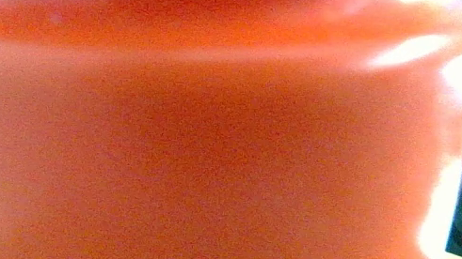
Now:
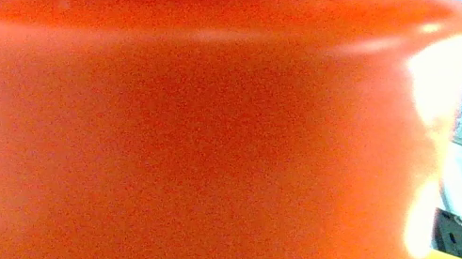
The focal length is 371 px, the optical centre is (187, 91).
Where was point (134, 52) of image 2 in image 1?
moved
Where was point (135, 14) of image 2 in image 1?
moved
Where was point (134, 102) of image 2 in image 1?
moved
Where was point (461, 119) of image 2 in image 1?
hidden
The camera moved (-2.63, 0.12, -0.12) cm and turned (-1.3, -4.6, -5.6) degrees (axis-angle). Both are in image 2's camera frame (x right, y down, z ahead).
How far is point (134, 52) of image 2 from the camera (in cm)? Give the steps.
Match in image 1: it moved, so can't triangulate
Estimated depth ≈ 4.5 cm
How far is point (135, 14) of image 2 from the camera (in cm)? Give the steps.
Match in image 1: it moved, so can't triangulate
Estimated depth ≈ 4.7 cm
